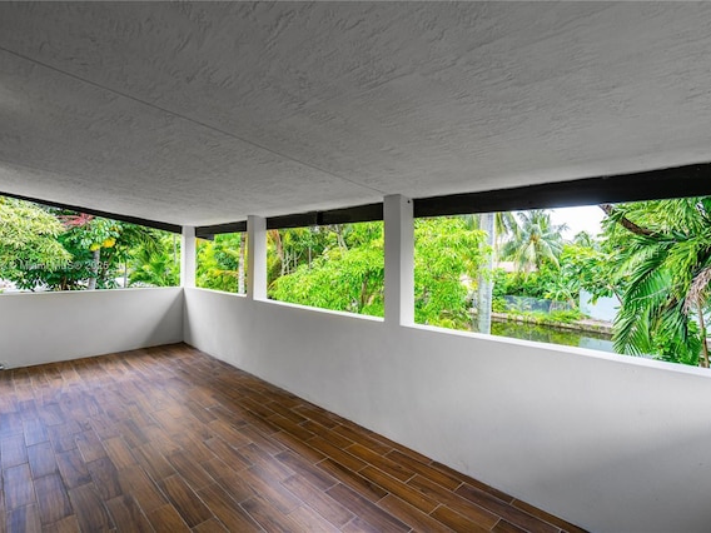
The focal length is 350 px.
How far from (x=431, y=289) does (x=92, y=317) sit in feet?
17.0

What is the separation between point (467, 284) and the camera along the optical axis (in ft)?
20.6

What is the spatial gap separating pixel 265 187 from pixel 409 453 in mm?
2388

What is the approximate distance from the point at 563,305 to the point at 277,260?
272 inches

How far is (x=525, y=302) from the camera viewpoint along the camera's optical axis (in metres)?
8.37

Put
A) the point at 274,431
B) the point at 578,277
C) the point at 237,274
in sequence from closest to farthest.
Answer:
1. the point at 274,431
2. the point at 578,277
3. the point at 237,274

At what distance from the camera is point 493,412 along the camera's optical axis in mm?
2287

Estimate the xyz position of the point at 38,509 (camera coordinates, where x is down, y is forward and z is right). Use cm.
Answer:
(141, 197, -184)

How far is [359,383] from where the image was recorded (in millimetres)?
3081

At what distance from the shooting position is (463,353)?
2.42 meters

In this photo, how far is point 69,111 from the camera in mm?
1681

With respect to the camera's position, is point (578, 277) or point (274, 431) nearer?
point (274, 431)

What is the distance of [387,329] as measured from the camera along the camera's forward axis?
2878mm

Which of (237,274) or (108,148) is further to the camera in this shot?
(237,274)

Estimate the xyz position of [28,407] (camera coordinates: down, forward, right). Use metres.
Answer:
(1.37, 3.29, -3.18)

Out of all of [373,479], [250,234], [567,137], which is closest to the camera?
[567,137]

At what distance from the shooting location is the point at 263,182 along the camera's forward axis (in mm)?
2661

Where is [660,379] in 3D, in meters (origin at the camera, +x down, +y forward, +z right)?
(0.57, 1.76, 1.52)

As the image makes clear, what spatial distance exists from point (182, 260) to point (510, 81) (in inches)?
228

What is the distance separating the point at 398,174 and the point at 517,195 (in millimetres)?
833

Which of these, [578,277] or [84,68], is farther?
[578,277]

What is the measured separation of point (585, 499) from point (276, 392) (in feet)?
9.31

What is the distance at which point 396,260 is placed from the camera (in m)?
2.85
